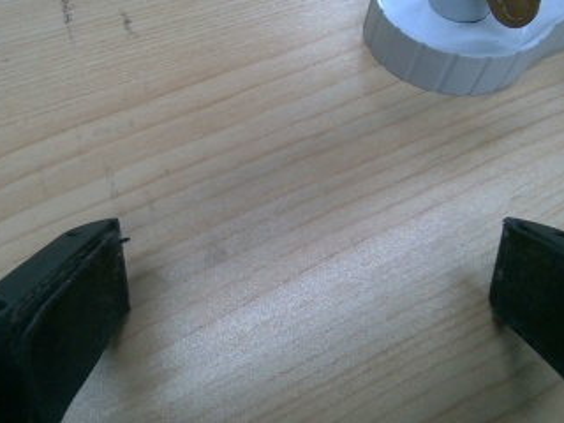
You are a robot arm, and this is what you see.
Input: quick check: the point at column 358, row 25 or the point at column 531, row 284 closer to cam?
Output: point at column 531, row 284
Input: quick check: the point at column 358, row 258 or the point at column 462, row 16 closer to cam?
Output: point at column 358, row 258
Input: If I'm looking through this camera, how far away is the point at column 131, row 226? I need it in meters.
Output: 0.105
Input: For this image, determine the depth of the point at column 335, row 378. I need it in meters.
Output: 0.089
